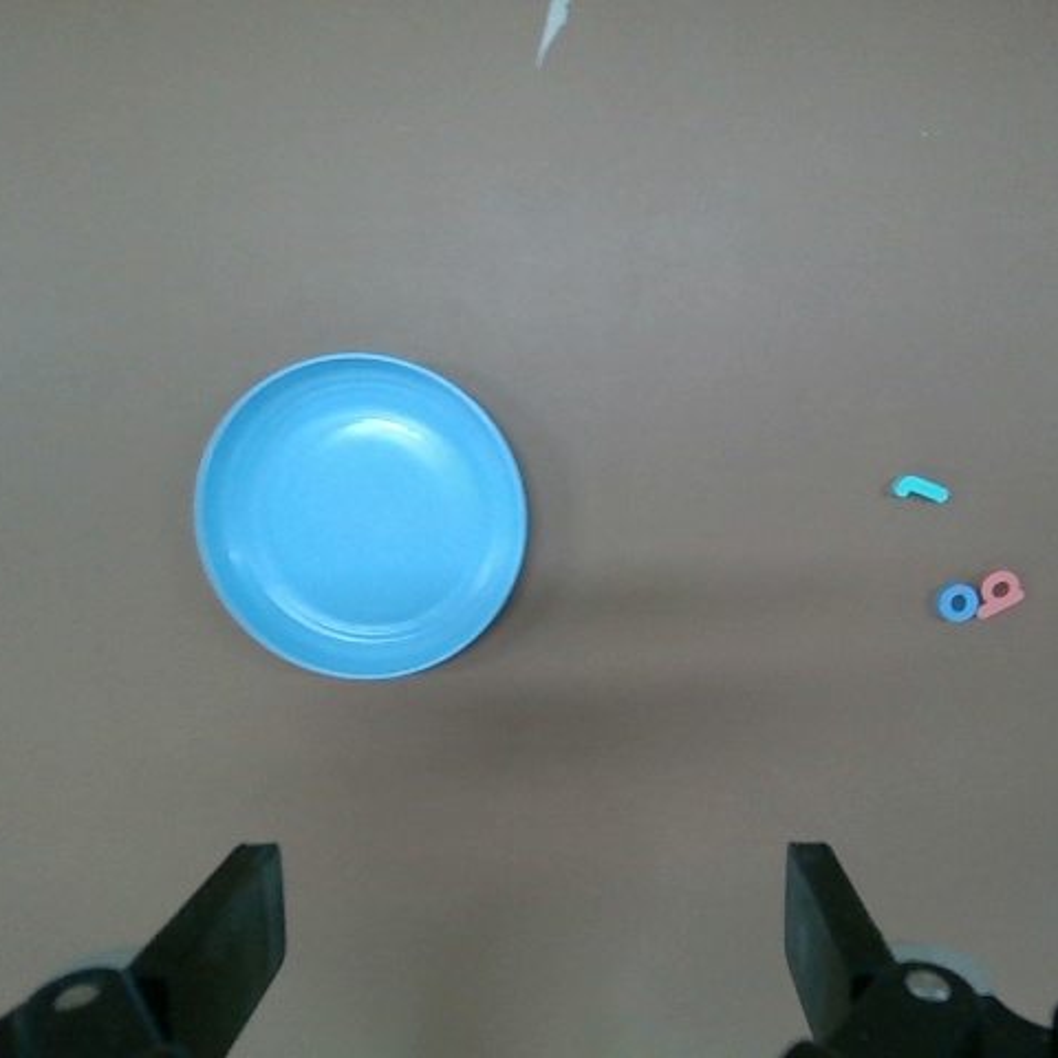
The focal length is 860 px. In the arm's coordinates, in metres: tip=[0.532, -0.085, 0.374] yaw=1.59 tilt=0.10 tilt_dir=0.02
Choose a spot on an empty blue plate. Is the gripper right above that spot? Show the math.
Empty blue plate: at (360, 514)
Where the gripper would land: (573, 523)
Offset right in the image ≈ -0.131 m
Offset up in the image ≈ 0.011 m
Image right, in the arm's axes = (cos(yaw), sin(yaw)) = (cos(1.59), sin(1.59)) = (-0.019, 1.000)
Image up, in the arm's axes = (-sin(yaw), cos(yaw)) = (-1.000, -0.019)
Move = offset right · image right + offset up · image up = -0.131 · (-0.019, 1.000) + 0.011 · (-1.000, -0.019) = (-0.009, -0.131) m
Goal = tip + move = (0.532, -0.085) + (-0.009, -0.131) = (0.523, -0.216) m
Length of the move = √((-0.009)² + (-0.131)²) = 0.131 m
Lined up (within 0.02 m)? 0.131 ≥ 0.02, so no
